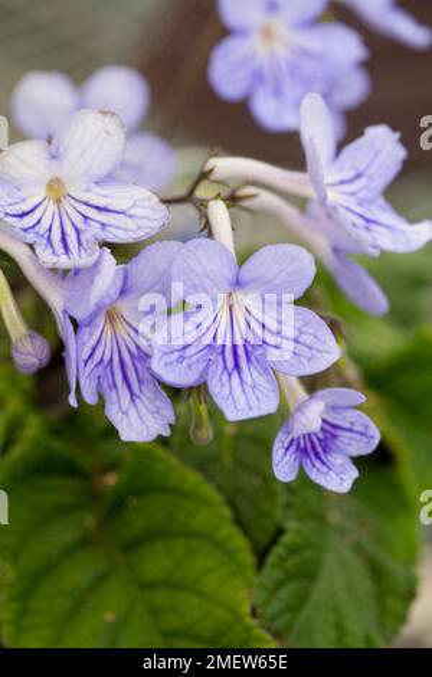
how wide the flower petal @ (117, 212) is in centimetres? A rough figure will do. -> about 1 centimeter
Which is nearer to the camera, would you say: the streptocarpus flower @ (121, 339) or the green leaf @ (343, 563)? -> the streptocarpus flower
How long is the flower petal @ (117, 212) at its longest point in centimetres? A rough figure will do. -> about 2 centimeters
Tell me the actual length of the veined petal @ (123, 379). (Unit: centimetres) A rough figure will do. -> about 3 centimeters
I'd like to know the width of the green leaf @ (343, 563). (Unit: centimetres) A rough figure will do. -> about 4 centimeters
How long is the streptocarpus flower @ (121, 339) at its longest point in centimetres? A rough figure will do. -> about 4 centimeters
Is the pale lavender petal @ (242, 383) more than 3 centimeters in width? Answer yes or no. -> no
